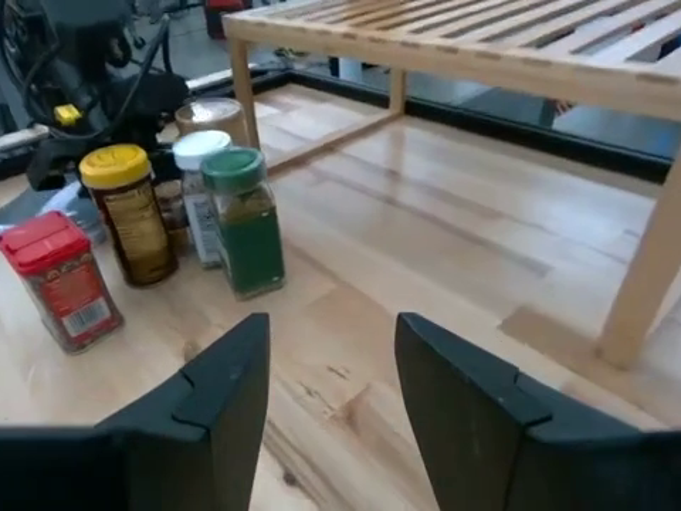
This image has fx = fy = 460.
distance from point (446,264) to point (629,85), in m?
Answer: 0.186
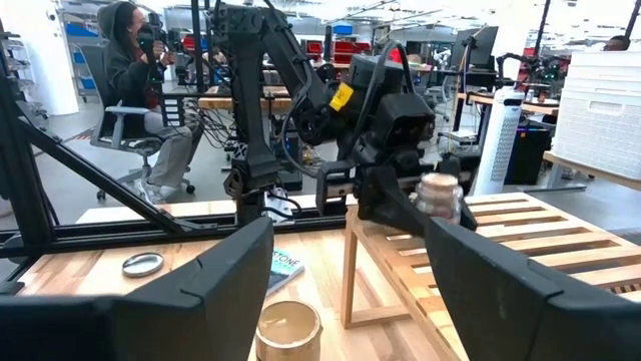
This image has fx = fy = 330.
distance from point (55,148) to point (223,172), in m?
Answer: 2.439
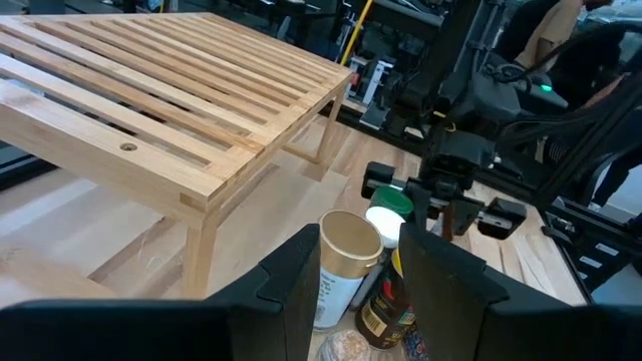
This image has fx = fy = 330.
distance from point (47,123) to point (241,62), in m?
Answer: 0.219
